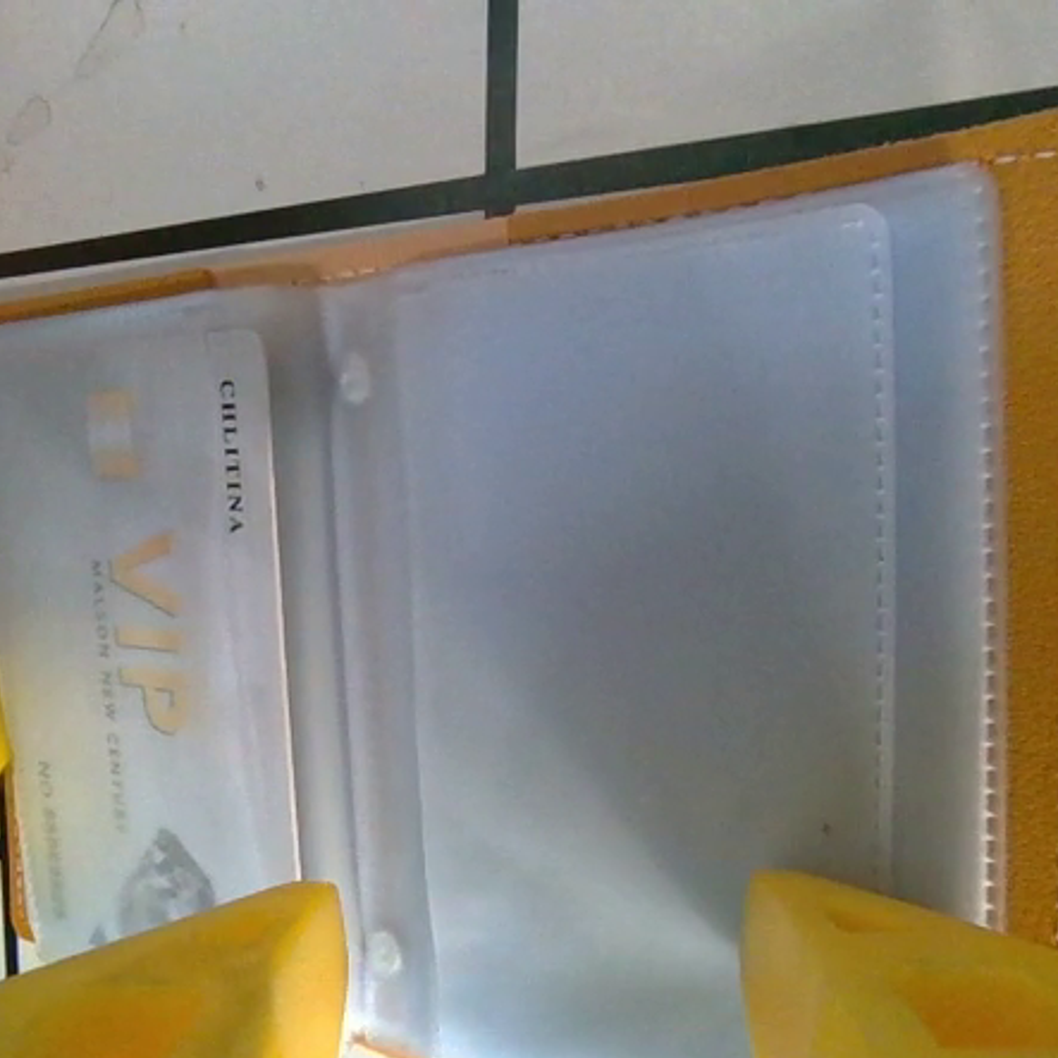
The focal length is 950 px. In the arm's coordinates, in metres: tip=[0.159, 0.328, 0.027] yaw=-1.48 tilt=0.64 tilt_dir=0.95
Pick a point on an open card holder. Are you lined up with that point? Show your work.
Open card holder: pixel (1056, 478)
Spot straight below the gripper: (582, 899)
Error right in the image: about 0.044 m
Error up in the image: about 0.043 m
Image right, in the arm's axes = (cos(yaw), sin(yaw)) = (cos(-1.48), sin(-1.48)) = (0.091, -0.996)
Image up, in the arm's axes = (-sin(yaw), cos(yaw)) = (0.996, 0.091)
Move = error right * image right + error up * image up = 0.044 * (0.091, -0.996) + 0.043 * (0.996, 0.091) = (0.047, -0.040) m
New position = tip + move = (0.159, 0.328) + (0.047, -0.040) = (0.206, 0.288) m
Distance to move = sqrt(0.047^2 + (-0.040)^2) = 0.062 m
Lined up (within 0.02 m)? 0.062 >= 0.02, so no
